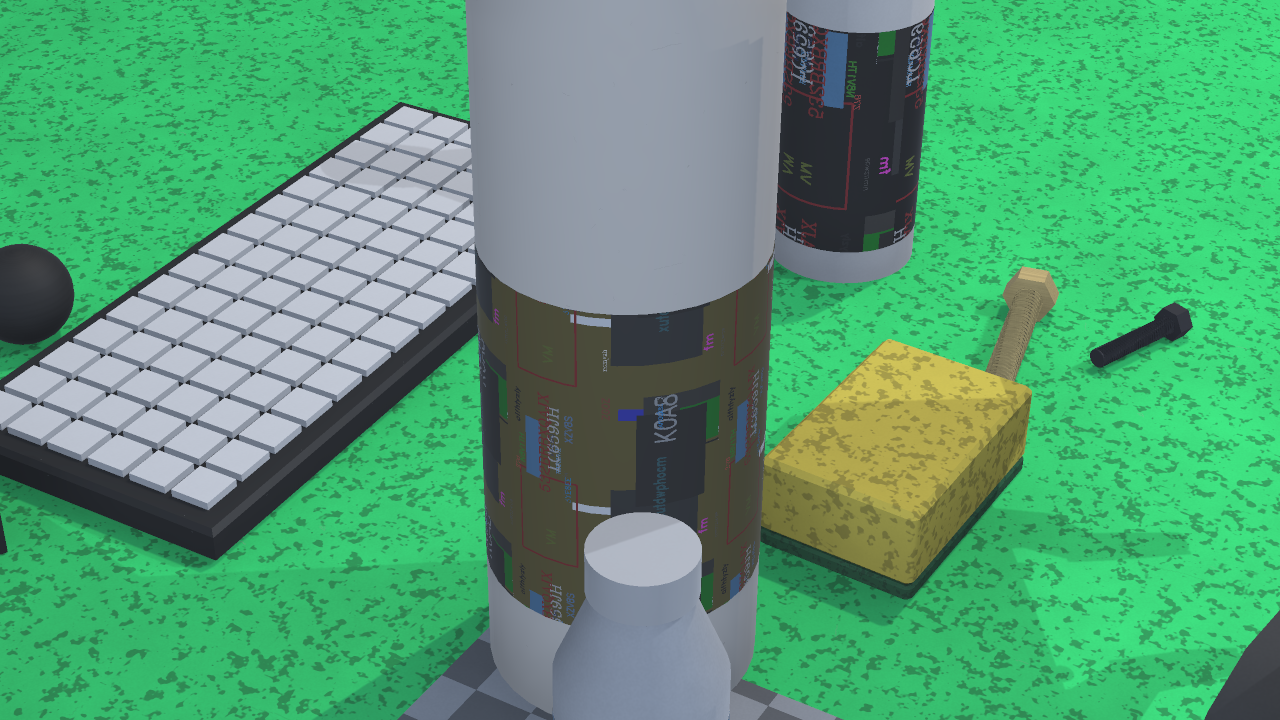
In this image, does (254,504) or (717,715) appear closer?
(717,715)

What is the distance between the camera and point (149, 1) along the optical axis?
1.141 metres

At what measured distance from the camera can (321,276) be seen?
0.888 meters

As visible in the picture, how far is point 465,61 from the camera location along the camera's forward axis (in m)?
1.086

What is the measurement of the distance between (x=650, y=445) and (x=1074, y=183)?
419mm

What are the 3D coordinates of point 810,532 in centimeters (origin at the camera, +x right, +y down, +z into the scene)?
(5.9, 5.9, 75.4)

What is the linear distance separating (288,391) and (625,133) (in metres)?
0.286

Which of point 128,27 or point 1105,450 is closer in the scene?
point 1105,450

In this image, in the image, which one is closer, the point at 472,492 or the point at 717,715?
the point at 717,715

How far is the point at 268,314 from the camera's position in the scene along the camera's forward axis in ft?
2.827

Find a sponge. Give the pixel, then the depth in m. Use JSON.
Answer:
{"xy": [894, 467], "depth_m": 0.746}

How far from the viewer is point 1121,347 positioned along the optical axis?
86.1cm

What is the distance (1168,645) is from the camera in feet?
2.385

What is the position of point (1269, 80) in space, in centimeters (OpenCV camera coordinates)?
(31.0, -13.7, 107.6)

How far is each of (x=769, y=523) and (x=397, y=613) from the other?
0.132 meters

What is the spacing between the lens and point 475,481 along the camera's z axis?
799 millimetres

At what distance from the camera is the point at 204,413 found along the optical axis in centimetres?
80.9

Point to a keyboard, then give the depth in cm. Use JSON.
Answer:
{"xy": [259, 343], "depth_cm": 84.3}

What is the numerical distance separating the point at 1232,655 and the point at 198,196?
49.4cm
